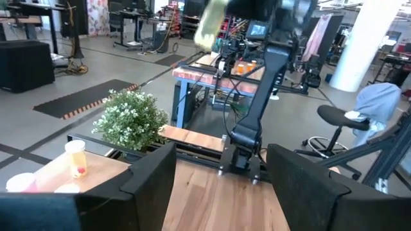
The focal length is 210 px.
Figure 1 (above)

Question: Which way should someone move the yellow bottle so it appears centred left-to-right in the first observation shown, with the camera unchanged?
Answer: right

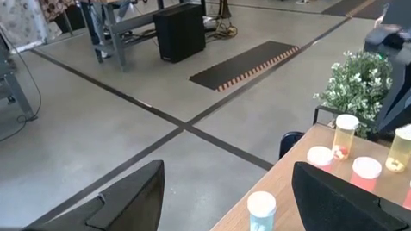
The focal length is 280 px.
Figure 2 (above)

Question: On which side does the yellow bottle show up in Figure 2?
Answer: right

